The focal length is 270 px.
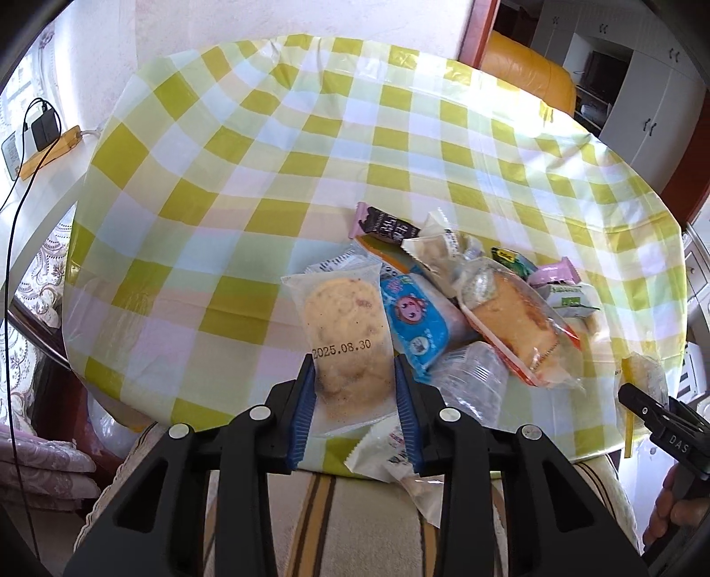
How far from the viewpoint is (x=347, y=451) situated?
16.0 centimetres

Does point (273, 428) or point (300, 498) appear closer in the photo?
point (273, 428)

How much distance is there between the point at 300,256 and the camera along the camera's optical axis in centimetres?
24.3

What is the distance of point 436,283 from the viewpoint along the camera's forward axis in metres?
0.210

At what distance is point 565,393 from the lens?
0.637ft

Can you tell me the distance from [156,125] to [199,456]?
34.4 centimetres

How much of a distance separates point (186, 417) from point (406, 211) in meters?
0.295

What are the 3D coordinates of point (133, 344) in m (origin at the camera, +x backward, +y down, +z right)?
(-0.172, 0.042, -0.188)

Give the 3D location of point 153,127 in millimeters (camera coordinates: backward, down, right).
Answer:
(-207, -196, -236)

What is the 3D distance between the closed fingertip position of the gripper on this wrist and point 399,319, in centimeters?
5.4

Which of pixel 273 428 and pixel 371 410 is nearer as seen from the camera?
pixel 273 428

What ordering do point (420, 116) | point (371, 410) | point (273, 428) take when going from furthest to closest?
point (420, 116) > point (371, 410) > point (273, 428)

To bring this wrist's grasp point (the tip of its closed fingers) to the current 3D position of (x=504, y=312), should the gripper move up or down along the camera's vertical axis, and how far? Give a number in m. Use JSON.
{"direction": "up", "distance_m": 0.023}

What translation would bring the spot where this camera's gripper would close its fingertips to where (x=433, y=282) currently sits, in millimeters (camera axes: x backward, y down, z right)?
(-81, -45, 62)

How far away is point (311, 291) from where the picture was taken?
12.3cm

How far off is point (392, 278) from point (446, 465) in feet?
0.455

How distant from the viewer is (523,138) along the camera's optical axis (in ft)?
1.389

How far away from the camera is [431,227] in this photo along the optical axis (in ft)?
0.753

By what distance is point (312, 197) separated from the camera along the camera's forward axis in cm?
29.4

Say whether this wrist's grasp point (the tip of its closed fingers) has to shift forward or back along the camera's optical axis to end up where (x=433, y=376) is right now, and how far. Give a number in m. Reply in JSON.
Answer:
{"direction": "forward", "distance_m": 0.027}

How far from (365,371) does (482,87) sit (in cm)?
58.9

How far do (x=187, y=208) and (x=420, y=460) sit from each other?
31.6 cm

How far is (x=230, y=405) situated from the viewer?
0.165m

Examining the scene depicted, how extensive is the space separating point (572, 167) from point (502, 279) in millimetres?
473

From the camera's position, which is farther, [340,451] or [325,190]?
[325,190]

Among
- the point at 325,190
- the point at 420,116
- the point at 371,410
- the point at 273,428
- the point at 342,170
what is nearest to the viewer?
the point at 273,428

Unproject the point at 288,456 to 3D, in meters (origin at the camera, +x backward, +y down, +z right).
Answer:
(-0.063, 0.044, -0.018)
